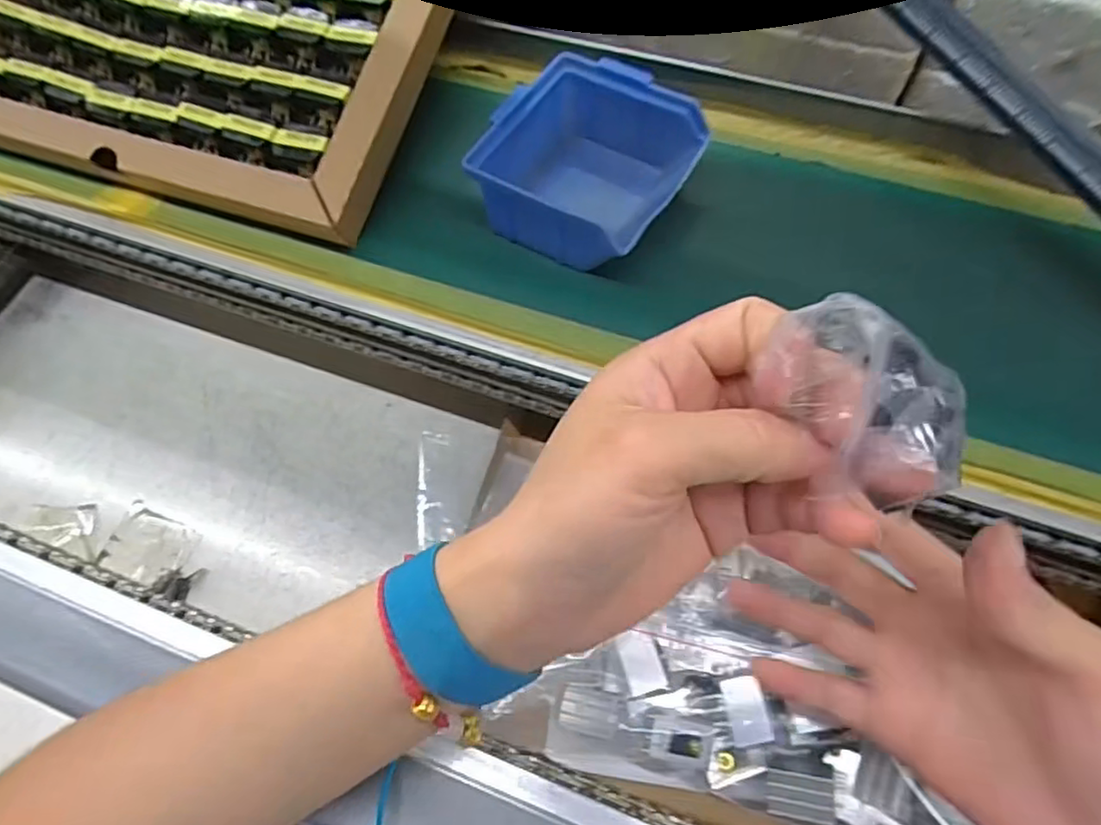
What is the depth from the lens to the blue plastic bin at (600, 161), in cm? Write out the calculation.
Opposite edges: (638, 68), (521, 245)
Real size across the line of sight ≈ 11.4 cm
Size in pixels = sqrt((638 - 521)^2 + (245 - 68)^2) = 212 px
Focal length ≈ 650 px
Depth = focal length * real size / size in pixels = 650 * 11.4 / 212 = 35.0 cm
